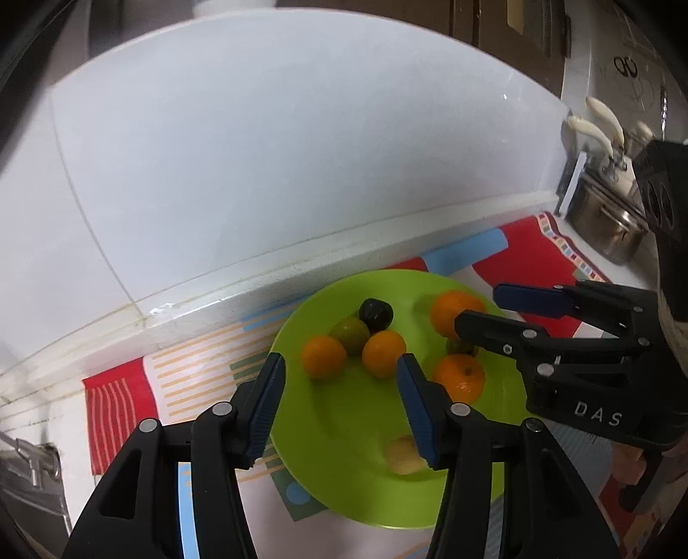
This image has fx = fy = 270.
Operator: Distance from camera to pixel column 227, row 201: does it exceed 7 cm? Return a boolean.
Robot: true
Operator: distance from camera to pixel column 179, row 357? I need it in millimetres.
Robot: 190 mm
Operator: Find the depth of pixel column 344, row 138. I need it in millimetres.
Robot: 170 mm
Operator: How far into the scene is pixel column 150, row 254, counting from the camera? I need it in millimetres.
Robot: 154 mm
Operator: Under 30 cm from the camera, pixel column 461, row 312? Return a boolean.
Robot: true
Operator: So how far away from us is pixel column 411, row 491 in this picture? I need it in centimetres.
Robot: 12.7 cm
